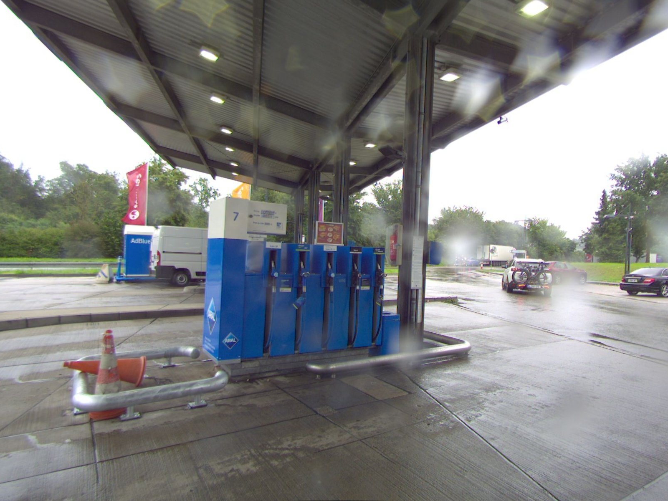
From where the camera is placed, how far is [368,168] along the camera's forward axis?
63.7ft

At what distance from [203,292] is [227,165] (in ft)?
58.0

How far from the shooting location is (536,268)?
55.7ft

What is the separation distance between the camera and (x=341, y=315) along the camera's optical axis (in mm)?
5449

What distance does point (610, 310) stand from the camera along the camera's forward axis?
1129cm

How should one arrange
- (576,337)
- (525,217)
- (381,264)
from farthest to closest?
1. (525,217)
2. (576,337)
3. (381,264)

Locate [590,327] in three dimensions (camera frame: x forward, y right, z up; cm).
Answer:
(870, 549, -160)

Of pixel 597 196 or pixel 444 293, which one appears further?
pixel 597 196

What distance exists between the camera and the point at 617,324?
9222mm

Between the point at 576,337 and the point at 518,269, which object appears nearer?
the point at 576,337

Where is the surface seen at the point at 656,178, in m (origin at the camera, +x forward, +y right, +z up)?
(49.66, 39.52, 8.50)

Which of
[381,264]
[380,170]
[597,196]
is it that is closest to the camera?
[381,264]

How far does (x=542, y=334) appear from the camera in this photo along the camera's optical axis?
7.61 meters

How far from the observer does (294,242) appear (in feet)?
16.6

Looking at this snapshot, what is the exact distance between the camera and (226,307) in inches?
181

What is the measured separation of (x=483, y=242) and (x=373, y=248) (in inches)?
3050

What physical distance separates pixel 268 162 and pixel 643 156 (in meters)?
49.1

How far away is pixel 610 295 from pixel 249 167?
18012mm

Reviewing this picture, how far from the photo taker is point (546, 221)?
252ft

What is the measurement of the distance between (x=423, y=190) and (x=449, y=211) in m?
73.9

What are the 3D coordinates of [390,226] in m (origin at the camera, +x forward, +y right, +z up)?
(6.48, 0.89, 0.36)

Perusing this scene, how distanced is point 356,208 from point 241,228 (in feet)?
168

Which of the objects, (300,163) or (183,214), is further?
(183,214)
